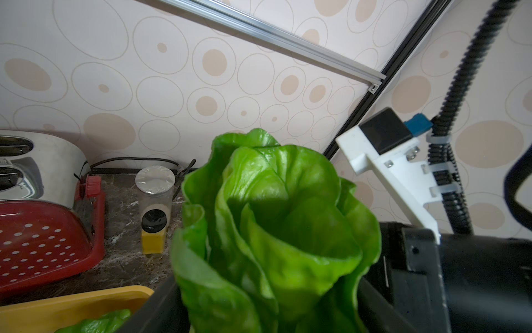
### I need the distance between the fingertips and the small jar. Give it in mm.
348 mm.

